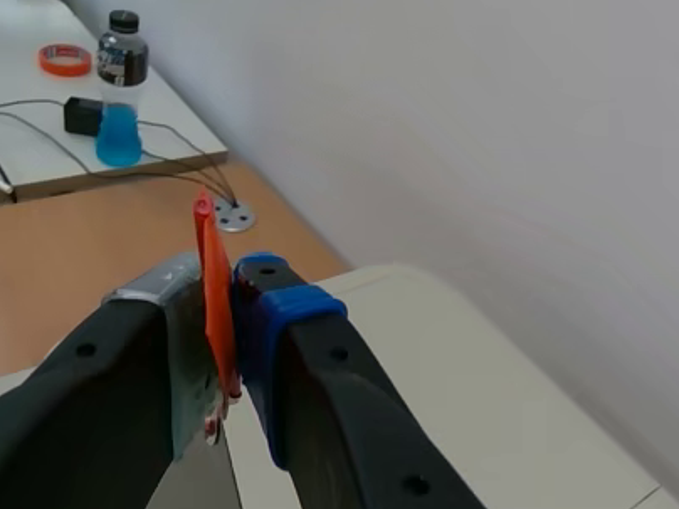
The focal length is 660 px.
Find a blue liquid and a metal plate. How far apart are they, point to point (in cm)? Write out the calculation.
Blue liquid: at (120, 135), depth ≈ 97.6 cm
Metal plate: at (236, 219), depth ≈ 96.4 cm
Gap across the image ≈ 21.4 cm
Depth gap = 97.6 − 96.4 = 1.2 cm
Total distance = √(gap across the image² + depth gap²) = √(21.4² + 1.2²) = 21.4 cm
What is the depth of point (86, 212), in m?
0.902
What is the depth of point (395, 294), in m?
0.565
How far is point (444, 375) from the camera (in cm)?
50.6
